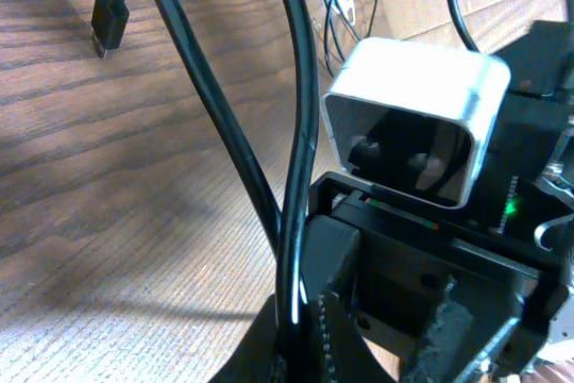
To aim at the small plug, where should the TCP go, across and up or down?
A: 9 cm to the left, 7 cm down
B: 9 cm to the left, 7 cm up
C: 9 cm to the right, 7 cm down
D: 9 cm to the right, 7 cm up
B
In the approach direction, what's the distance between the fingertips and the small plug?
A: 11 cm
B: 6 cm
A
